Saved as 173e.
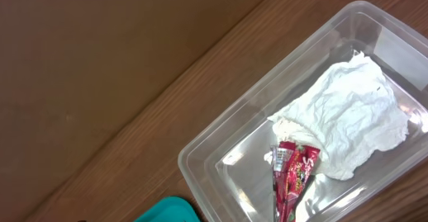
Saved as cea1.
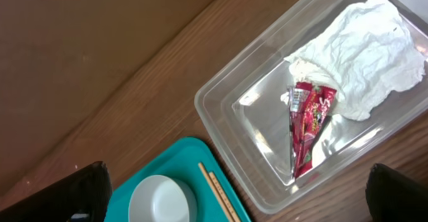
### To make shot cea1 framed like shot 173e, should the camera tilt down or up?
up

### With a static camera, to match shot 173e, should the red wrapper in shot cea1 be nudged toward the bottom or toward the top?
toward the bottom

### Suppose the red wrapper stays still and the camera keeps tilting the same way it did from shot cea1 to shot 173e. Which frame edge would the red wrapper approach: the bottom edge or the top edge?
the bottom edge

